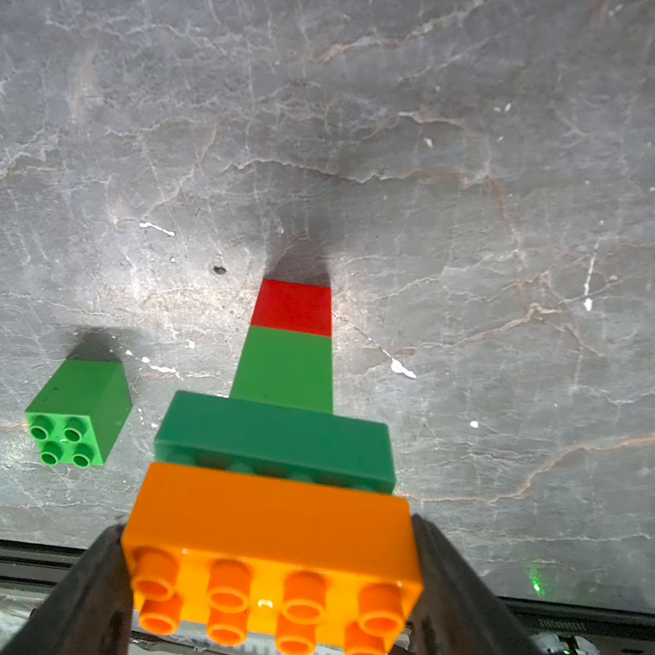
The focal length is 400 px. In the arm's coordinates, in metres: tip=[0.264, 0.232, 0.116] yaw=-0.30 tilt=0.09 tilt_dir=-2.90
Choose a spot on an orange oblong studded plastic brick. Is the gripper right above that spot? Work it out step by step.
Orange oblong studded plastic brick: at (307, 552)
Where the gripper would land: (273, 545)
Gap right in the image: about 0.007 m
Gap up in the image: about 0.010 m
Image right, in the arm's axes = (cos(yaw), sin(yaw)) = (cos(-0.30), sin(-0.30)) = (0.955, -0.296)
Image up, in the arm's axes = (-sin(yaw), cos(yaw)) = (0.296, 0.955)
Move = gap right * image right + gap up * image up = 0.007 * (0.955, -0.296) + 0.010 * (0.296, 0.955) = (0.010, 0.007) m
Target = tip + move = (0.264, 0.232) + (0.010, 0.007) = (0.274, 0.239) m
Length of the move = sqrt(0.010^2 + 0.007^2) = 0.012 m
Lined up (within 0.02 m)? 0.012 < 0.02, so yes
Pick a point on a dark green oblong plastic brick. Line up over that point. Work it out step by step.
Dark green oblong plastic brick: at (224, 433)
Where the gripper would land: (273, 545)
Gap right in the image: about -0.015 m
Gap up in the image: about 0.013 m
Image right, in the arm's axes = (cos(yaw), sin(yaw)) = (cos(-0.30), sin(-0.30)) = (0.955, -0.296)
Image up, in the arm's axes = (-sin(yaw), cos(yaw)) = (0.296, 0.955)
Move = gap right * image right + gap up * image up = -0.015 * (0.955, -0.296) + 0.013 * (0.296, 0.955) = (-0.010, 0.017) m
Target = tip + move = (0.264, 0.232) + (-0.010, 0.017) = (0.254, 0.249) m
Length of the move = sqrt((-0.010)^2 + 0.017^2) = 0.01972 m
Lined up already (within 0.02 m)? 0.01972 < 0.02, so yes
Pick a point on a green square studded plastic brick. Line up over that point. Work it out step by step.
Green square studded plastic brick: at (78, 411)
Where the gripper would land: (273, 545)
Gap right in the image: about -0.096 m
Gap up in the image: about -0.034 m (as if seen from straight overhead; perspective puts the point's pixel above the landing spot)
Image right, in the arm's axes = (cos(yaw), sin(yaw)) = (cos(-0.30), sin(-0.30)) = (0.955, -0.296)
Image up, in the arm's axes = (-sin(yaw), cos(yaw)) = (0.296, 0.955)
Move = gap right * image right + gap up * image up = -0.096 * (0.955, -0.296) + (-0.034) * (0.296, 0.955) = (-0.102, -0.004) m
Target = tip + move = (0.264, 0.232) + (-0.102, -0.004) = (0.162, 0.228) m
Length of the move = sqrt((-0.102)^2 + (-0.004)^2) = 0.102 m
Lined up already (within 0.02 m)? 0.102 >= 0.02, so no
